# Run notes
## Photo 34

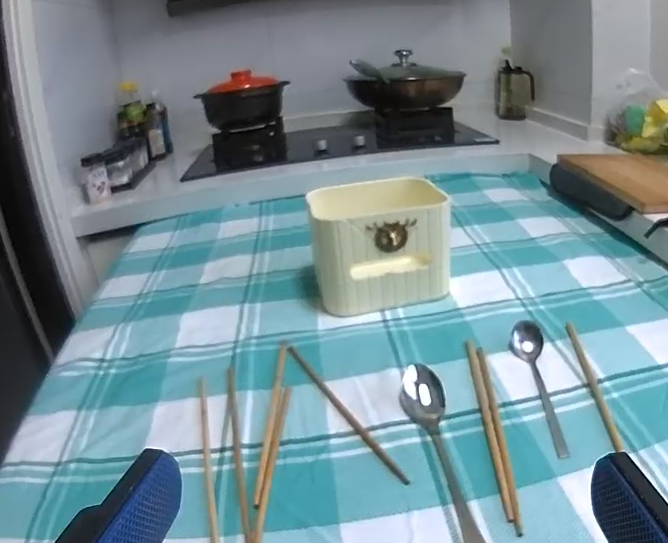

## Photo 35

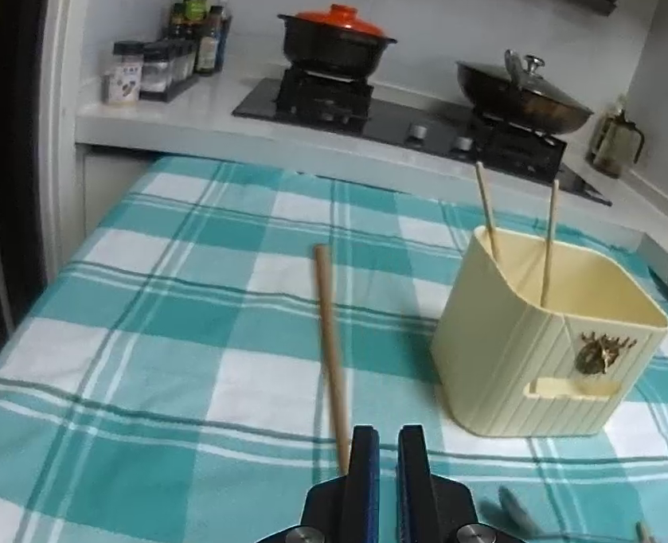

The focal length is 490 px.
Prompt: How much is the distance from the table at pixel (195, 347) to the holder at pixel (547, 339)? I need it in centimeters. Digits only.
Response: 26.4

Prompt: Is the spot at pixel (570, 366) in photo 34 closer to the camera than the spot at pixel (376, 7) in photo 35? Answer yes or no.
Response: Yes.

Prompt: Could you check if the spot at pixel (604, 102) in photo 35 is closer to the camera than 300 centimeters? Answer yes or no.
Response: Yes.

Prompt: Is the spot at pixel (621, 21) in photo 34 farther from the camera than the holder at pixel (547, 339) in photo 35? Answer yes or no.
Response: Yes.

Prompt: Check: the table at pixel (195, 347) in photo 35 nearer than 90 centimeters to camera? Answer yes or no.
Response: Yes.

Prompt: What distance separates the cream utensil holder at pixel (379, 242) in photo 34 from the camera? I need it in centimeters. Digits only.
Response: 54.6

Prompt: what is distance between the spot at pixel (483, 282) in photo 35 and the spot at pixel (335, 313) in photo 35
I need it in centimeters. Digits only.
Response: 15.7

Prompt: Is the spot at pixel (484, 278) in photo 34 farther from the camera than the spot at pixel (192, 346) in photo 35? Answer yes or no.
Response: Yes.

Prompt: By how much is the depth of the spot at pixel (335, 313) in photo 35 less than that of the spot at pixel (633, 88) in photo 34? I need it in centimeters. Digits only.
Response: 51.9

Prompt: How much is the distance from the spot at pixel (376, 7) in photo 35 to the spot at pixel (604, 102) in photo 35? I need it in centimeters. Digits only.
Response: 70.2

